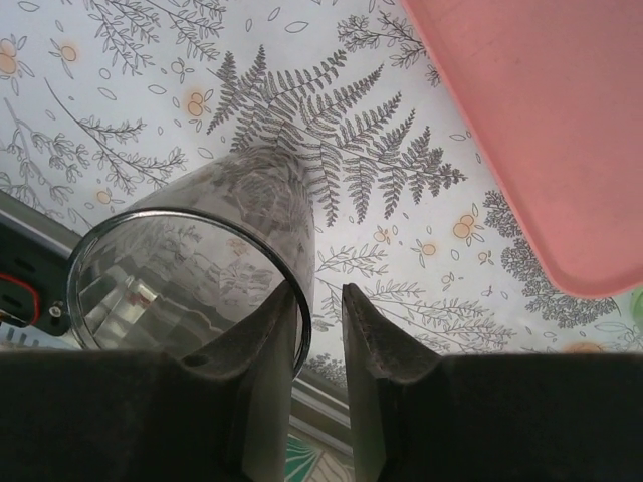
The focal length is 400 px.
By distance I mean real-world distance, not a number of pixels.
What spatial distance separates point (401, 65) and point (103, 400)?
22.2 cm

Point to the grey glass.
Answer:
(201, 241)

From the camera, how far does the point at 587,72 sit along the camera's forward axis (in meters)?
0.206

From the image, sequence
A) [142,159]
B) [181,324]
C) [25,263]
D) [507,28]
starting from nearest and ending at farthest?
1. [181,324]
2. [507,28]
3. [142,159]
4. [25,263]

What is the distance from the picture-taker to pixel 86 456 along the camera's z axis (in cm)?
3.0

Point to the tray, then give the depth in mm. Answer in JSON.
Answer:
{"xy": [543, 121], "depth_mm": 219}

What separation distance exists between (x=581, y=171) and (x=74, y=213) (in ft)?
1.084

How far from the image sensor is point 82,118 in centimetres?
24.7

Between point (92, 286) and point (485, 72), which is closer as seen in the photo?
point (92, 286)

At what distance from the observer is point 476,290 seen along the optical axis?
27.3 cm

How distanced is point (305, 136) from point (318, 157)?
0.049 feet

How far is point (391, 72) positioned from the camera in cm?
21.9

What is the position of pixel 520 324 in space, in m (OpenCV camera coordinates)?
(0.141, 0.061, 0.281)

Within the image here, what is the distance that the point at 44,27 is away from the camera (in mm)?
226

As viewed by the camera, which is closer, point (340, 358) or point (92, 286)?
point (92, 286)

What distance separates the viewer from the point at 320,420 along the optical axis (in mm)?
343

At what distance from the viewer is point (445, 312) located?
0.928 feet

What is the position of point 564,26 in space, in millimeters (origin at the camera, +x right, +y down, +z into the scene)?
(122, -108, 199)

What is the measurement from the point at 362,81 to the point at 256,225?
0.447ft
